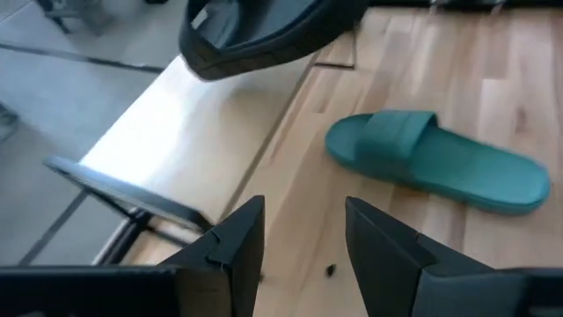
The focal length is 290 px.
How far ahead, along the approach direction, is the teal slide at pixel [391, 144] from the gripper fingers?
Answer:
For the fingertips to be even with the teal slide at pixel [391, 144], the arm must advance 25.1 cm.
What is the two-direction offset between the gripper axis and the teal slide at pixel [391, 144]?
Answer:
The sideways and vertical offset from the gripper's axis to the teal slide at pixel [391, 144] is 12.7 cm to the right and 4.9 cm down.
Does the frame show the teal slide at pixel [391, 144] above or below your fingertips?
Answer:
The teal slide at pixel [391, 144] appears above the fingertips in the frame.
